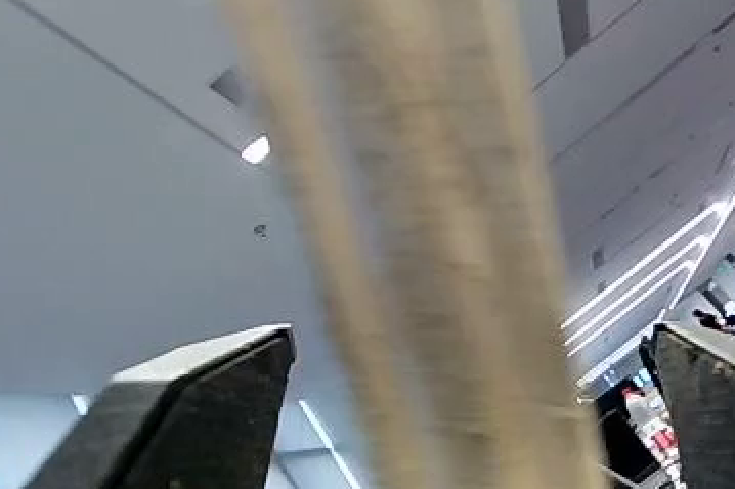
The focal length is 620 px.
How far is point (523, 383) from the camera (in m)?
0.091
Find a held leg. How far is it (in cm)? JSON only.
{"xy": [435, 361], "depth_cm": 9.2}
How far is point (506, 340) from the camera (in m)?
0.091
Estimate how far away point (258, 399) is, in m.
0.093
